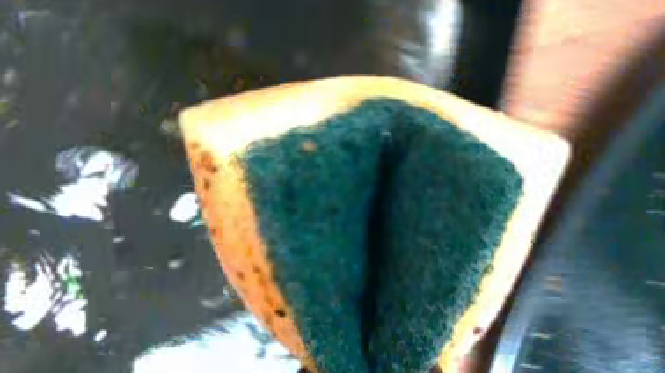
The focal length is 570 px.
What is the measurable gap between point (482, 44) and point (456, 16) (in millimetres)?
13

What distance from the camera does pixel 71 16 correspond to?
155 millimetres

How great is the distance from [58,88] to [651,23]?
0.645 ft

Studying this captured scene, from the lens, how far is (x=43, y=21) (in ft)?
0.506

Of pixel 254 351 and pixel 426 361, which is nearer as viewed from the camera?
pixel 426 361

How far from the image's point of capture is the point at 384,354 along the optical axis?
3.06 inches

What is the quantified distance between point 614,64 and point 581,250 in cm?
6.9

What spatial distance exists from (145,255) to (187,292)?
1.7 cm

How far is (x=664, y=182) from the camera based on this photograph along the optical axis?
0.671ft

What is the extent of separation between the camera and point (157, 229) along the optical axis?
17.4 centimetres

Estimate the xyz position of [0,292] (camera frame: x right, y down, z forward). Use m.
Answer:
(-0.094, 0.030, 0.168)

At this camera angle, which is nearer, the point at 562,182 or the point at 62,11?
the point at 62,11

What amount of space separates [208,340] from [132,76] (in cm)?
8.4

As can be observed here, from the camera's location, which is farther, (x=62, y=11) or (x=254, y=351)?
(x=254, y=351)

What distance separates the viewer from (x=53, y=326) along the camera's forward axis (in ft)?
0.571

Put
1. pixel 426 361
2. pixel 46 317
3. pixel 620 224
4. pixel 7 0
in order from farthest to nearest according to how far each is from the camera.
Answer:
pixel 620 224 > pixel 46 317 > pixel 7 0 > pixel 426 361

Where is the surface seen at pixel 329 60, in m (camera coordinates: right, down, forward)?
(-0.001, -0.038, 0.173)

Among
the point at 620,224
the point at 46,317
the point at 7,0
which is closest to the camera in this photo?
the point at 7,0

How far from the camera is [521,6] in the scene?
0.604 ft

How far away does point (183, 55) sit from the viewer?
16.4 centimetres

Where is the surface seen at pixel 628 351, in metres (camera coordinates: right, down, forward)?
(0.118, 0.065, 0.221)

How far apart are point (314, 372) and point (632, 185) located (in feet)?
0.548

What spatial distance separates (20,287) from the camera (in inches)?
6.67
